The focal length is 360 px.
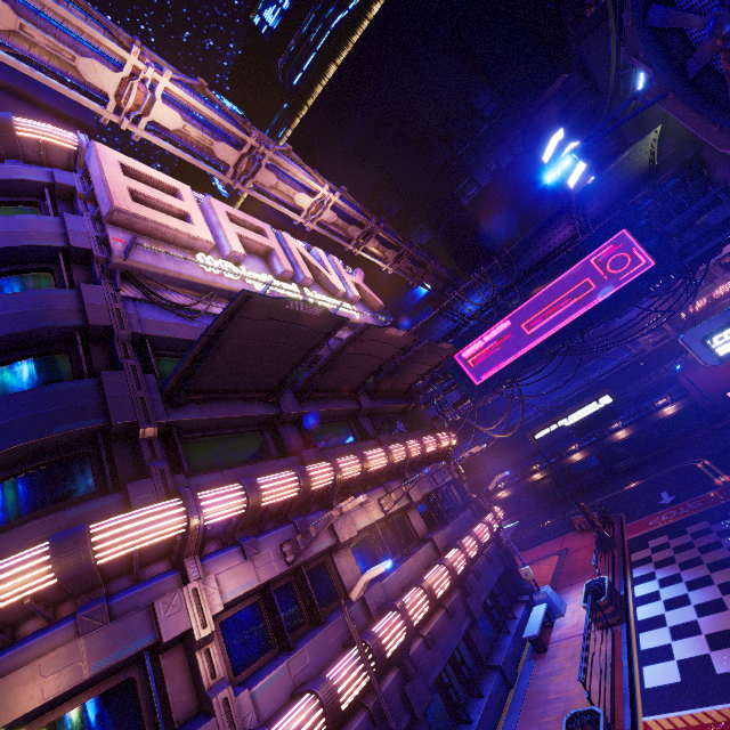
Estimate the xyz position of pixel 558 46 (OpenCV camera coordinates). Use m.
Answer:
(34.10, -56.23, 64.38)

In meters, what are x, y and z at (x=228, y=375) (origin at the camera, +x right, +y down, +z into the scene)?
(-4.11, 0.33, 11.01)

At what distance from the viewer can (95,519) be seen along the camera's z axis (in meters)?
7.46

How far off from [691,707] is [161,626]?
12472 millimetres

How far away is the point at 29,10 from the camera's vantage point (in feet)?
36.8

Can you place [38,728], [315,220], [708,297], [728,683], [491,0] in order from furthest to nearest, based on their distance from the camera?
1. [491,0]
2. [708,297]
3. [315,220]
4. [728,683]
5. [38,728]

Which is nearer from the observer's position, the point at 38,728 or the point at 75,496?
the point at 38,728

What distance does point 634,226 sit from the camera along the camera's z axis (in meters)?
20.3

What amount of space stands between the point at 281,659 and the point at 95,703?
11.6 ft

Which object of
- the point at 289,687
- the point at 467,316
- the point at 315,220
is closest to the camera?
the point at 289,687

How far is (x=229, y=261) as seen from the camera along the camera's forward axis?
47.5ft

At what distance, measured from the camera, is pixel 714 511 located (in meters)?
18.1

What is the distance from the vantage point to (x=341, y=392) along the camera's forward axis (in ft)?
53.4

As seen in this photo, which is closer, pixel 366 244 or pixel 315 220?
pixel 315 220

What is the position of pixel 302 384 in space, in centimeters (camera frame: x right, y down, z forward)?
(-239, 77, 1402)

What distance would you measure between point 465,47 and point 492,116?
481 inches

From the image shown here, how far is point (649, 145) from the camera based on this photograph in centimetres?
1750

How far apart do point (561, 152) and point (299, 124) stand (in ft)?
180

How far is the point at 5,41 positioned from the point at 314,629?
777 inches

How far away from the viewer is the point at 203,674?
22.9 feet

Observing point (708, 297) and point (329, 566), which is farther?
point (708, 297)

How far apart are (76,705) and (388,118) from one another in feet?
279

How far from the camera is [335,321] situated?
11.3m
